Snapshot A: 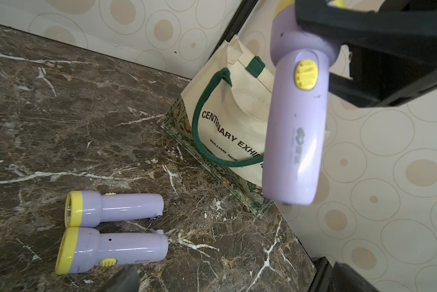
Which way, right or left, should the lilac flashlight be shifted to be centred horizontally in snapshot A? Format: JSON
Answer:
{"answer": "left"}
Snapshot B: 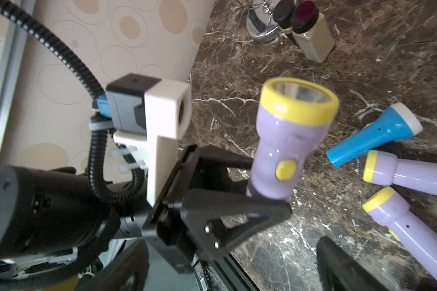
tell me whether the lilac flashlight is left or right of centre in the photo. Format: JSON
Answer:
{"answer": "right"}
